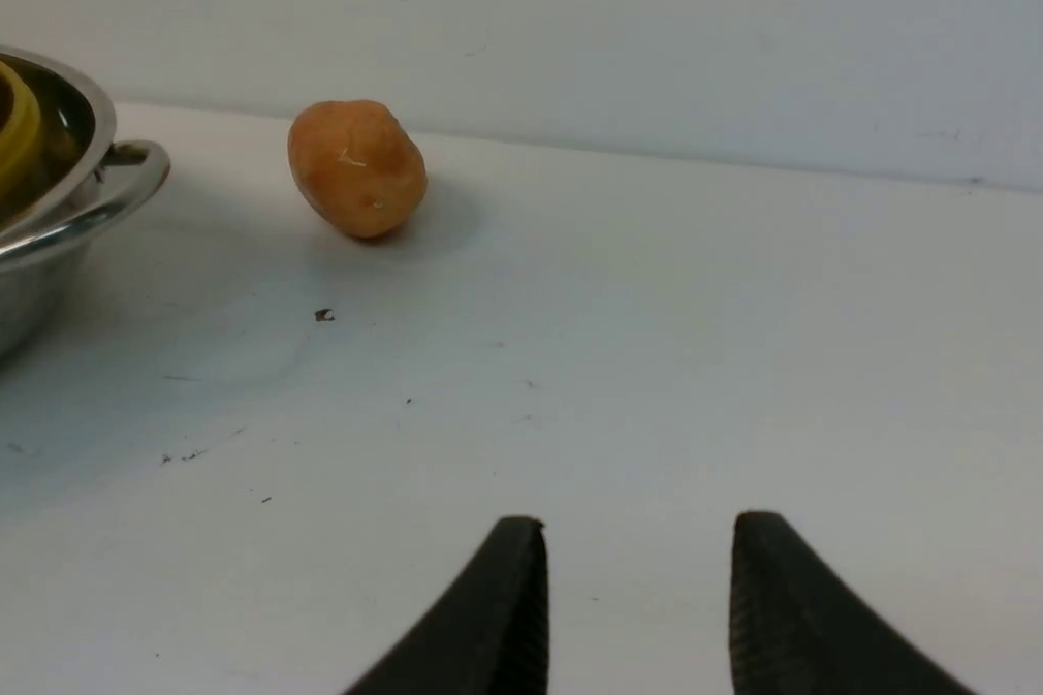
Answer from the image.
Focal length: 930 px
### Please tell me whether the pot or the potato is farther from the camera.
the potato

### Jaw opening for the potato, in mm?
roughly 58 millimetres

